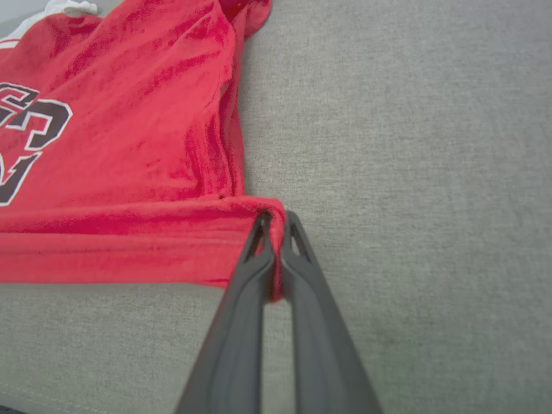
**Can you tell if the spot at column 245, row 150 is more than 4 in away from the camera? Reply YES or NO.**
YES

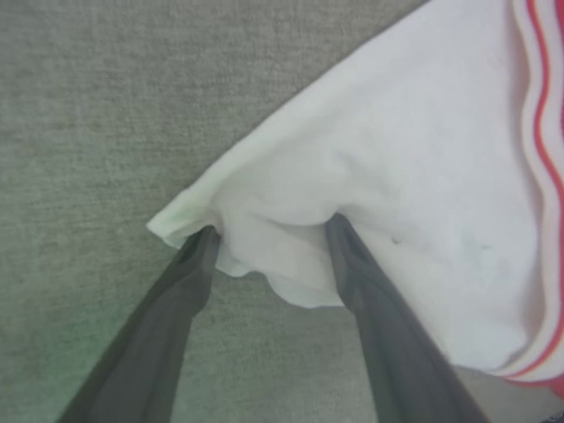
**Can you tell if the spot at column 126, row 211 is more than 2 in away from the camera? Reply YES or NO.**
YES

